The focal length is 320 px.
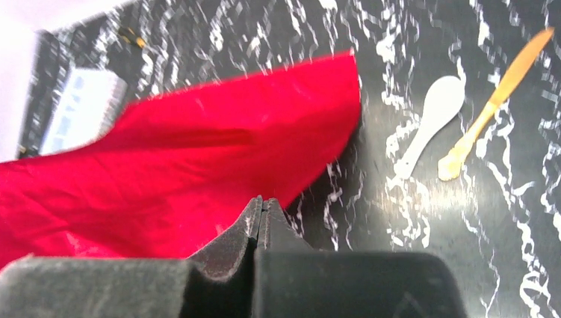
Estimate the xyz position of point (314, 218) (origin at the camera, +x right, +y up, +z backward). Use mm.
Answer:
(48, -85, -459)

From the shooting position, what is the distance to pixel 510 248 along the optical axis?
364 mm

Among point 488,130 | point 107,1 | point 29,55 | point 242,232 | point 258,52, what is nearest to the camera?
point 242,232

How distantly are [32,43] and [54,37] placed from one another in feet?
0.289

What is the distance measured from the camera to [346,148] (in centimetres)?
46.8

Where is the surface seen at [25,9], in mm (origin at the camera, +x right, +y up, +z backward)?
(-633, 371, -804)

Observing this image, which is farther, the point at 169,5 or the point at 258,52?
the point at 169,5

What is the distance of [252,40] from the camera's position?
0.587m

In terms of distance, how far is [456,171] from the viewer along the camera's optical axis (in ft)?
1.328

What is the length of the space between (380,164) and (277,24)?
31.1cm

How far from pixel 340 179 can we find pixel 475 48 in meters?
0.252

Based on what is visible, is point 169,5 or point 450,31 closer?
point 450,31

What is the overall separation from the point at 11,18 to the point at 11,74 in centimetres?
15.0

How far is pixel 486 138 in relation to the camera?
403 mm

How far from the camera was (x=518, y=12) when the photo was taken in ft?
1.407

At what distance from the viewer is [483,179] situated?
0.393 meters

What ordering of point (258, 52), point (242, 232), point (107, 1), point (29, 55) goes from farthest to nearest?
point (29, 55)
point (107, 1)
point (258, 52)
point (242, 232)

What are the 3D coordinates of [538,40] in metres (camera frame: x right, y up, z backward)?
(0.326, 0.150, -0.411)

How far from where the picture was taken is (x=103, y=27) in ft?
2.522

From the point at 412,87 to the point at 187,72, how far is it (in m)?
0.409

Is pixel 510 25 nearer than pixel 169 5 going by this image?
Yes

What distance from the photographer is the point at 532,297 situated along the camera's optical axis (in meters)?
0.346

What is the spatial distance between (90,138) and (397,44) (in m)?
0.574
